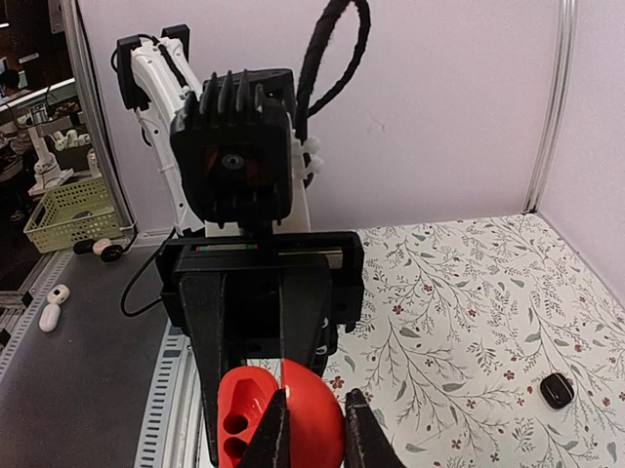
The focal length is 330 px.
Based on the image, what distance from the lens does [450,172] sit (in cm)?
71.8

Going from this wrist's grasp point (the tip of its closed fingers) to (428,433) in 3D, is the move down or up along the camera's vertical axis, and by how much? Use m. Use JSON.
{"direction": "down", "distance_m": 0.194}

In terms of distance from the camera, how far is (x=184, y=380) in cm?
41.8

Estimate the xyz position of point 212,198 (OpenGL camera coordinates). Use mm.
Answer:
(-35, 12, -112)

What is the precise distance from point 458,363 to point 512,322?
0.132 m

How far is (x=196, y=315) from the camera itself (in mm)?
123

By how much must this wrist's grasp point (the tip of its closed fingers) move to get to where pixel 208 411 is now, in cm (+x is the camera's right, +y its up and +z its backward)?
(-3.9, -1.3, -1.1)

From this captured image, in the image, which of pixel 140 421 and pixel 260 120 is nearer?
pixel 260 120

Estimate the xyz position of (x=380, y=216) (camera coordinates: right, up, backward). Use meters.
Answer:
(0.157, 0.036, -0.772)

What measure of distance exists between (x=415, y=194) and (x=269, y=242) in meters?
0.653

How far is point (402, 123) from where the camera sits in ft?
2.121

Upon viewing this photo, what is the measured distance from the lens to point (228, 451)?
0.282 ft

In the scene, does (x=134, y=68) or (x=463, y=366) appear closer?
(x=134, y=68)

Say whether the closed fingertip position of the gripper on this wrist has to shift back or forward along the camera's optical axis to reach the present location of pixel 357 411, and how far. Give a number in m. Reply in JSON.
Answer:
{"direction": "back", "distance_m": 0.018}

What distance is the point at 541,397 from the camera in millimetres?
350

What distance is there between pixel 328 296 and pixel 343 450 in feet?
0.240

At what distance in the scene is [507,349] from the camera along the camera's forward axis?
0.425 m

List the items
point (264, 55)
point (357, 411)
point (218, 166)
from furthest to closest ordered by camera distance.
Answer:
point (264, 55) → point (218, 166) → point (357, 411)

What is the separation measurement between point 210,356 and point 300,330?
3.6cm

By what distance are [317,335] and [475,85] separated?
2.246 feet

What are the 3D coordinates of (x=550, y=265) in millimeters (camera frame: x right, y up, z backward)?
(486, -69, -564)

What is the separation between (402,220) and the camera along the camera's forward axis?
0.783 m

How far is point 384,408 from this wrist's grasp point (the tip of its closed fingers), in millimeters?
344

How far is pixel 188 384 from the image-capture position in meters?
0.413

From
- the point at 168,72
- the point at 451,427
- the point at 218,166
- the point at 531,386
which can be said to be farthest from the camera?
the point at 531,386

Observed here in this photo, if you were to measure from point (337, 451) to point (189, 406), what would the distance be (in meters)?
0.410

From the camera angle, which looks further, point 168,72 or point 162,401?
point 162,401
